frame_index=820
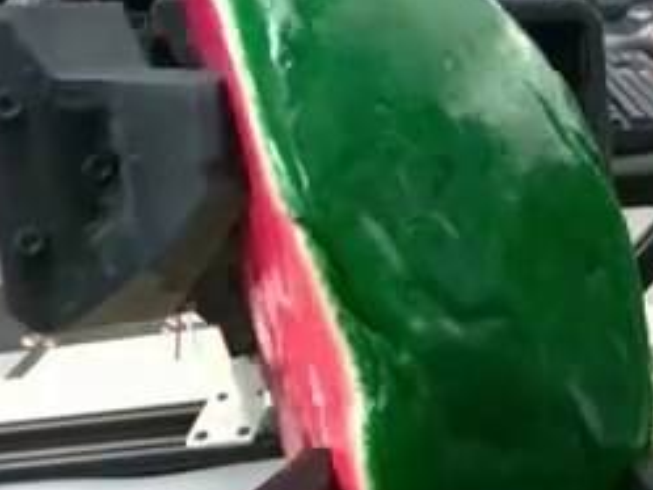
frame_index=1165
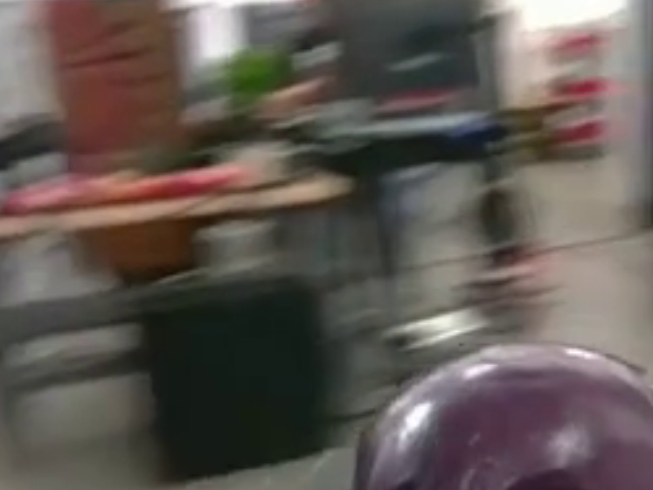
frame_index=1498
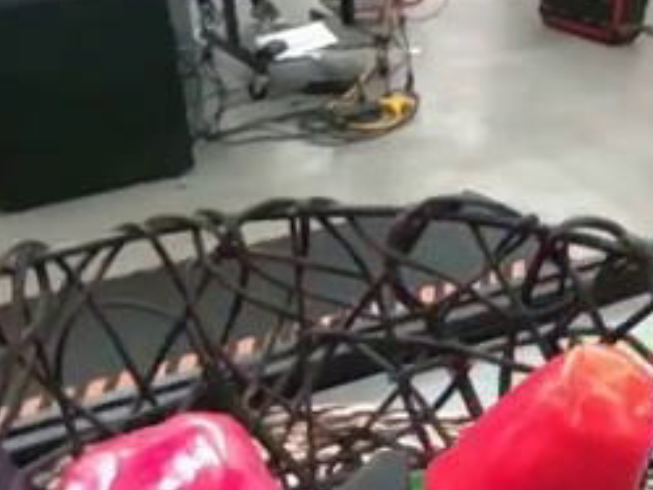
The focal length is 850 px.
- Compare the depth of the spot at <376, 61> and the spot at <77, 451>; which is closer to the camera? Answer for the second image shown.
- the spot at <77, 451>
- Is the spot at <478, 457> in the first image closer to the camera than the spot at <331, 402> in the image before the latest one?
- yes
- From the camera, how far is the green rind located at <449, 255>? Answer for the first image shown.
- 3.5 inches
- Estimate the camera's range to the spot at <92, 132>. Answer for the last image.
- 99.6 inches
